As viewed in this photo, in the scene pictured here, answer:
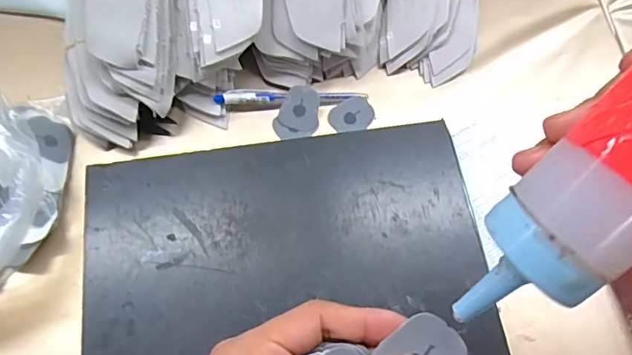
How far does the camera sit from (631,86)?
0.527ft

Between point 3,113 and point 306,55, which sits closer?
point 3,113

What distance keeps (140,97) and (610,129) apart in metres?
0.353

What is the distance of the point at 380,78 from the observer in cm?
47.5

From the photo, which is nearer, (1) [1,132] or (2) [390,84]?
(1) [1,132]

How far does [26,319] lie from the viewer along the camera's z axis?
1.273 ft

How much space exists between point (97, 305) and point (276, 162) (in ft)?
0.571

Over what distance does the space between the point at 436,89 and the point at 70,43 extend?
333mm

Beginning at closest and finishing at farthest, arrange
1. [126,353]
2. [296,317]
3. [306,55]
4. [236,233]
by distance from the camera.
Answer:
[296,317]
[126,353]
[236,233]
[306,55]

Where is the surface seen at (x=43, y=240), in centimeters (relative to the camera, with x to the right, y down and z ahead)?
(-22.1, 5.1, 40.9)

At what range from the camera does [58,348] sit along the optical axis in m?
0.380

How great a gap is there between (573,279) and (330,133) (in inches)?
11.91

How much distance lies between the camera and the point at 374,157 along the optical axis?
1.383 ft

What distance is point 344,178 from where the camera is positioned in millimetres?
414

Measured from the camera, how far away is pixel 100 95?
0.417 meters

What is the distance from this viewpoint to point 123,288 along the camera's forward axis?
1.225 feet

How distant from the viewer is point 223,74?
44.7 centimetres

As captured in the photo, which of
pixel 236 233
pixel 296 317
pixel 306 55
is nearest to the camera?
pixel 296 317

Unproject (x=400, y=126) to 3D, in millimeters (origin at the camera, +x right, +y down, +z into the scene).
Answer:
(75, -46, 453)

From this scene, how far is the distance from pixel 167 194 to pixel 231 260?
7.7 cm

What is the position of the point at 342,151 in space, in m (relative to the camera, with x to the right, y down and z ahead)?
(0.022, -0.022, 0.425)

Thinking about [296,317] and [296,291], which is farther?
[296,291]

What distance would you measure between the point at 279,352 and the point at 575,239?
0.116 meters
